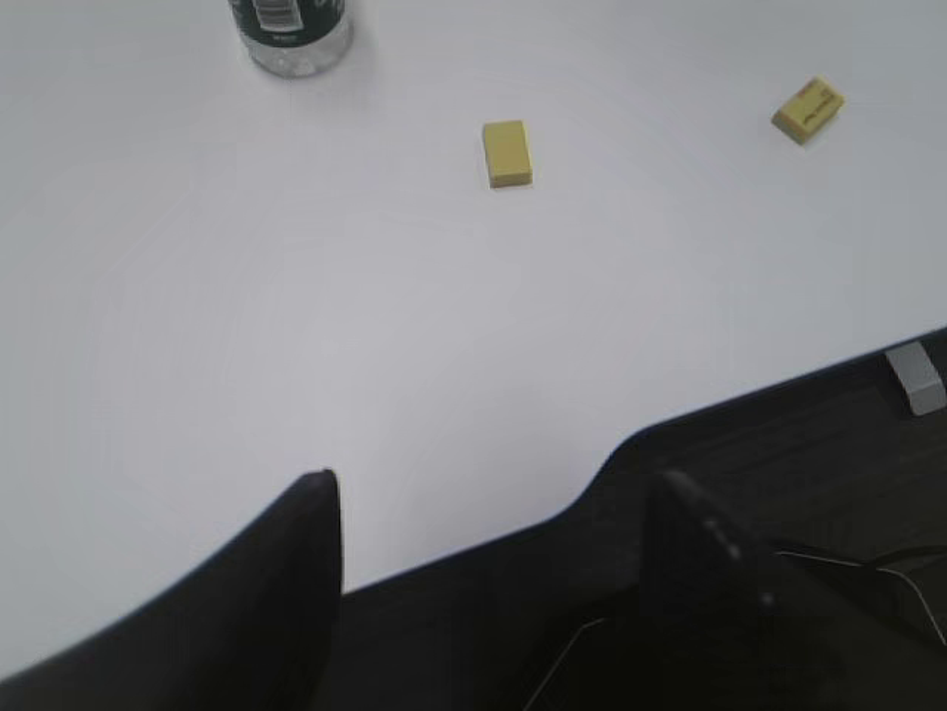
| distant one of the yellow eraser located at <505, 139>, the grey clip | grey clip |
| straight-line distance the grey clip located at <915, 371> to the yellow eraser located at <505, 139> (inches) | 38 |
